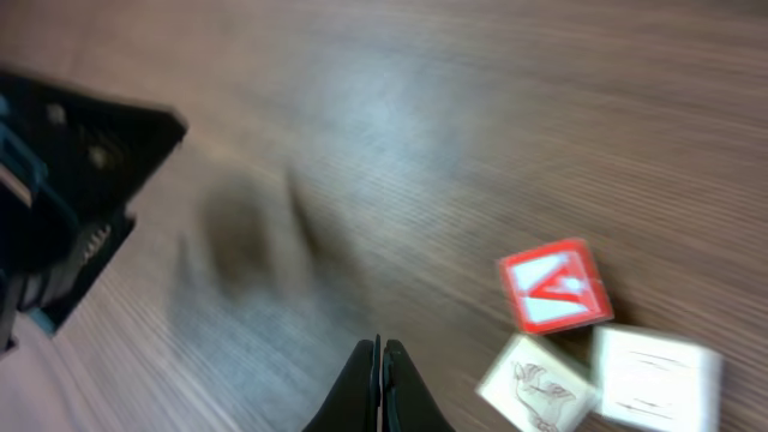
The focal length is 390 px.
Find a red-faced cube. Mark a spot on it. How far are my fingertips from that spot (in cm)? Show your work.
Where the fingertips would meet: pixel (379, 357), depth ~ 9.5 cm
Red-faced cube: pixel (550, 276), depth ~ 14.3 cm
Forward = object depth - fingertip depth = 14.3 - 9.5 = 4.8 cm
Right of the fingertips ~ 6.3 cm
Down from the fingertips ~ -1.2 cm
Total distance = sqrt(forward**2 + right**2 + down**2) = sqrt(4.8**2 + 6.3**2 + (-1.2)**2) = 8.0 cm
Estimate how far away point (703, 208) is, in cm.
15.1
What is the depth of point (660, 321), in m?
0.152
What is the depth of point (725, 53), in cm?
15.5
